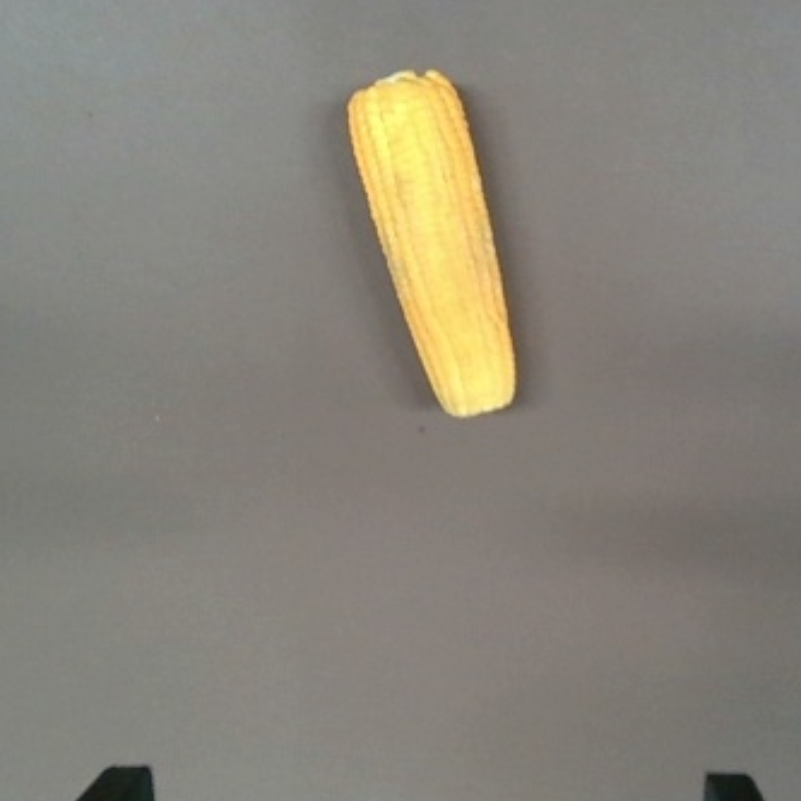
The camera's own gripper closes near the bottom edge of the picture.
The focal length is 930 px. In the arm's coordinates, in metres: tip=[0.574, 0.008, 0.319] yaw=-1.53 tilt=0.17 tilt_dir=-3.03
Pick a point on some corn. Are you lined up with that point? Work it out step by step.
Corn: pixel (410, 133)
Spot straight below the gripper: (461, 409)
Offset right in the image ≈ -0.018 m
Offset up in the image ≈ 0.123 m
Image right, in the arm's axes = (cos(yaw), sin(yaw)) = (cos(-1.53), sin(-1.53)) = (0.041, -0.999)
Image up, in the arm's axes = (-sin(yaw), cos(yaw)) = (0.999, 0.041)
Move = offset right · image right + offset up · image up = -0.018 · (0.041, -0.999) + 0.123 · (0.999, 0.041) = (0.122, 0.023) m
New position = tip + move = (0.574, 0.008) + (0.122, 0.023) = (0.696, 0.031) m
Length of the move = √(0.122² + 0.023²) = 0.124 m
Lined up (within 0.02 m)? 0.124 ≥ 0.02, so no
